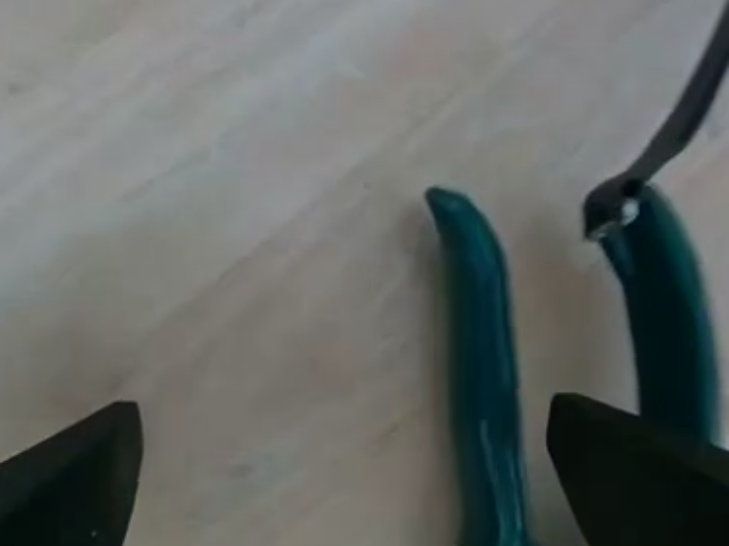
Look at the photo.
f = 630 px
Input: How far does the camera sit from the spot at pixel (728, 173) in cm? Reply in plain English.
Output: Maybe 15.4 cm.
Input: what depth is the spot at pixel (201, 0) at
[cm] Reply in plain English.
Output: Looks like 11.5 cm.
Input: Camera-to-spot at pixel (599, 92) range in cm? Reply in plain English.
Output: Its depth is about 14.3 cm.
